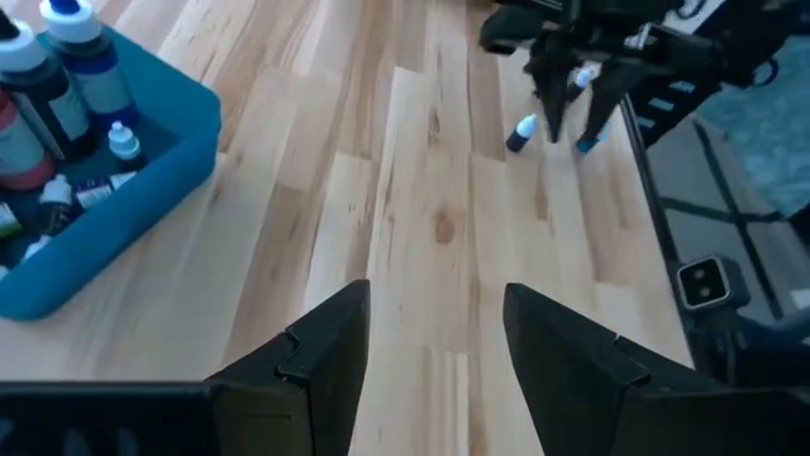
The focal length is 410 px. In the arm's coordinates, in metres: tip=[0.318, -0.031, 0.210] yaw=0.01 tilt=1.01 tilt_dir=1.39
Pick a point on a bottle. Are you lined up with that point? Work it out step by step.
Bottle: at (80, 39)
Where the gripper would land if lowered vertically: (338, 439)
Gap right in the image ≈ -0.203 m
Gap up in the image ≈ 0.206 m
Image right, in the arm's axes = (cos(yaw), sin(yaw)) = (cos(0.01), sin(0.01)) = (1.000, 0.010)
Image up, in the arm's axes = (-sin(yaw), cos(yaw)) = (-0.010, 1.000)
Move = gap right * image right + gap up * image up = -0.203 * (1.000, 0.010) + 0.206 * (-0.010, 1.000) = (-0.205, 0.204) m
New position = tip + move = (0.318, -0.031) + (-0.205, 0.204) = (0.113, 0.173) m
Length of the move = sqrt((-0.205)^2 + 0.204^2) = 0.289 m
Lined up (within 0.02 m)? 0.289 >= 0.02, so no
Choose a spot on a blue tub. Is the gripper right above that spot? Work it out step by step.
Blue tub: at (179, 127)
Where the gripper would land if lowered vertically: (338, 439)
Gap right in the image ≈ -0.156 m
Gap up in the image ≈ 0.212 m
Image right, in the arm's axes = (cos(yaw), sin(yaw)) = (cos(0.01), sin(0.01)) = (1.000, 0.010)
Image up, in the arm's axes = (-sin(yaw), cos(yaw)) = (-0.010, 1.000)
Move = gap right * image right + gap up * image up = -0.156 * (1.000, 0.010) + 0.212 * (-0.010, 1.000) = (-0.158, 0.210) m
New position = tip + move = (0.318, -0.031) + (-0.158, 0.210) = (0.160, 0.179) m
Length of the move = sqrt((-0.158)^2 + 0.210^2) = 0.263 m
Lined up (within 0.02 m)? 0.263 >= 0.02, so no
